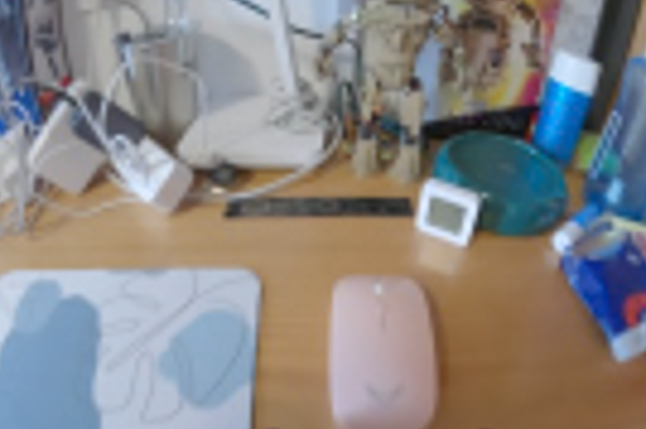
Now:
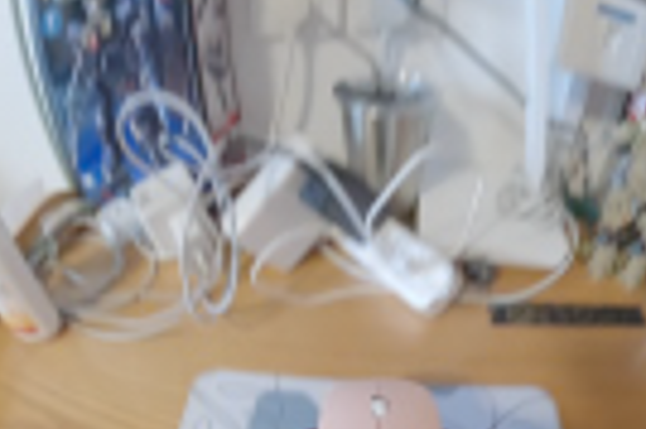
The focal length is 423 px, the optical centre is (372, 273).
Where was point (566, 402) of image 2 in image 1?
[272, 282]
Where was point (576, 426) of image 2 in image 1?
[281, 306]
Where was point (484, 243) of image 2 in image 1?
[230, 149]
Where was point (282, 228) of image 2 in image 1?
[64, 157]
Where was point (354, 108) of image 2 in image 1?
[126, 52]
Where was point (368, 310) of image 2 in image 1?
[124, 216]
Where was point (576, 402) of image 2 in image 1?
[288, 283]
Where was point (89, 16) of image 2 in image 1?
out of view
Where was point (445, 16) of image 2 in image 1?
out of view
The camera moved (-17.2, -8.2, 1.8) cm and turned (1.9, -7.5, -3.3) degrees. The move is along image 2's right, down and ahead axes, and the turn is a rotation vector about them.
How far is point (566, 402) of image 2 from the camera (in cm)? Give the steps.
Match in image 1: (272, 282)
Lens distortion: too large to triangulate
Depth ≈ 27.8 cm
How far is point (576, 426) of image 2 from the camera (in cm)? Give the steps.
Match in image 1: (281, 306)
Lens distortion: too large to triangulate
Depth ≈ 26.4 cm
